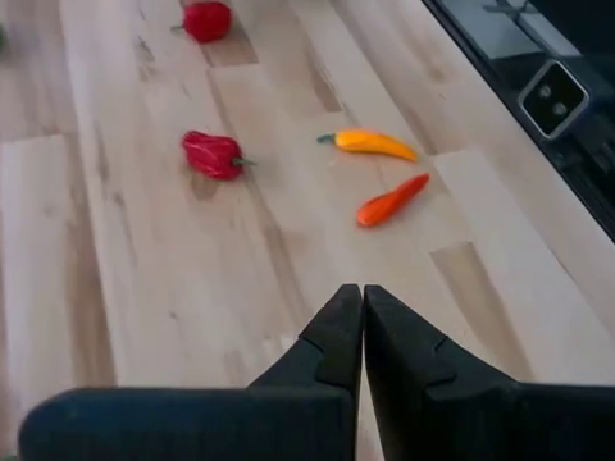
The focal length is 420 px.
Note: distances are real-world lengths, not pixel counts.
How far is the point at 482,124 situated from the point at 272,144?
16.6 centimetres

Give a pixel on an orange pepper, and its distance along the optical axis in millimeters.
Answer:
(391, 200), 256 millimeters

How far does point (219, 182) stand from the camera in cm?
26.0

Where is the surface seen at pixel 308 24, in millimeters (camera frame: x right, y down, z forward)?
(1, -176, 355)

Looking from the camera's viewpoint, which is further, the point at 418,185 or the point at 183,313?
the point at 418,185

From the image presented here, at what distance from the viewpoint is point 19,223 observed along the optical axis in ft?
0.760

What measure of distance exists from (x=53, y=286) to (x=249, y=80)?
0.624 ft

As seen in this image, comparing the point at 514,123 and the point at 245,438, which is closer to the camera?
the point at 245,438

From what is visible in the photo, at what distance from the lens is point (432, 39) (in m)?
0.368

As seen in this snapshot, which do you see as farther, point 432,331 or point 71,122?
point 71,122

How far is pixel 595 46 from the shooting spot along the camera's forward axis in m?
1.726

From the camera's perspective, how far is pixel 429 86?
13.13 inches

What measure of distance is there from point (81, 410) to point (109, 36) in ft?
1.145

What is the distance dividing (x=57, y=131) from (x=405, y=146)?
225 millimetres

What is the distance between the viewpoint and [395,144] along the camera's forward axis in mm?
283

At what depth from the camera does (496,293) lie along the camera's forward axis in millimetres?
242

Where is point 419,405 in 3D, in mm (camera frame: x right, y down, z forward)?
(16, 26, 60)

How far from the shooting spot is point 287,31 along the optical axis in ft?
1.139
